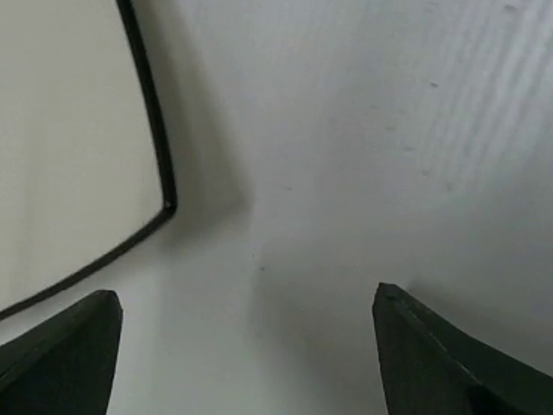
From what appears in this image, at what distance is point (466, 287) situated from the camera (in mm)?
147

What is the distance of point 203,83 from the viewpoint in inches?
7.33

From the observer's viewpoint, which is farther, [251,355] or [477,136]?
[251,355]

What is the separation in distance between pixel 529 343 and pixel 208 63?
0.392 ft

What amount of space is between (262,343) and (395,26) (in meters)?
0.103

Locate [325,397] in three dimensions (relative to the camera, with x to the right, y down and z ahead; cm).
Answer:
(1.5, 5.7, 17.7)

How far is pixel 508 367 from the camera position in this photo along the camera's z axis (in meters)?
0.090

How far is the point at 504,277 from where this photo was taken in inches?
5.55

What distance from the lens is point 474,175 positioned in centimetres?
14.2

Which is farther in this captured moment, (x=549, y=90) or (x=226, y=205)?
(x=226, y=205)

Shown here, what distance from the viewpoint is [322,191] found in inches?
6.57

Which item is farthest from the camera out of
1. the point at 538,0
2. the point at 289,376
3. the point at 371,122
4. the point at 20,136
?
the point at 20,136

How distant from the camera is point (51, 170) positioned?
9.44 inches

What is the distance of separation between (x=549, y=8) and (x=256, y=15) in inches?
3.08

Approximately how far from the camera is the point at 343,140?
0.527 feet

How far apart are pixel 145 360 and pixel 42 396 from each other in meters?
0.130

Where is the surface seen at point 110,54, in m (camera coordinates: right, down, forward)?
(-0.059, -0.054, 0.209)

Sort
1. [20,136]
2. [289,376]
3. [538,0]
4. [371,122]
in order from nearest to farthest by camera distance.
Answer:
[538,0]
[371,122]
[289,376]
[20,136]

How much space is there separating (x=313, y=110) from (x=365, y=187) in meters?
0.026

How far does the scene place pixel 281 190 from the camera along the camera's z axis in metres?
0.175

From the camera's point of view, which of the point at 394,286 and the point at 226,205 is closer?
the point at 394,286

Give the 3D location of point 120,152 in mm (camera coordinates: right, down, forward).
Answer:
(-56, -20, 214)
